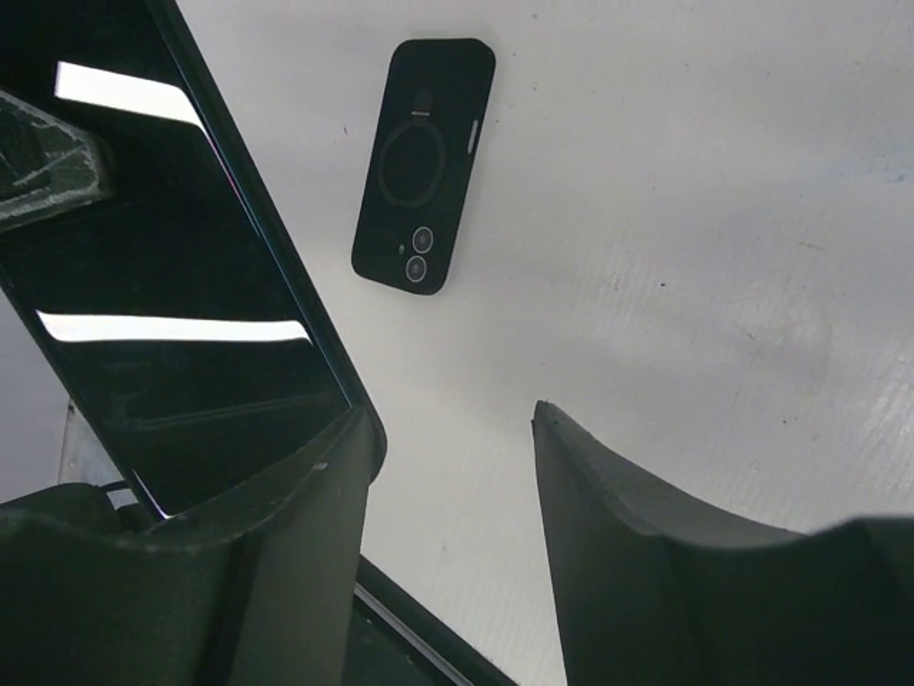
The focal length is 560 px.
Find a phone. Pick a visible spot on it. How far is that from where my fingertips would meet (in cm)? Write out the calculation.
Where the fingertips would meet: pixel (453, 416), depth ≈ 14.9 cm
Phone: pixel (439, 79), depth ≈ 32.6 cm
Forward = object depth - fingertip depth = 32.6 - 14.9 = 17.7 cm
Right of the fingertips ≈ -1.0 cm
Down from the fingertips ≈ -17.7 cm
Distance = √(forward² + right² + down²) = √(17.7² + (-1.0)² + (-17.7)²) = 25.1 cm
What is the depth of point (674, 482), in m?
0.26
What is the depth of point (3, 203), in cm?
12.1
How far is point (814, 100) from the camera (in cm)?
22.6
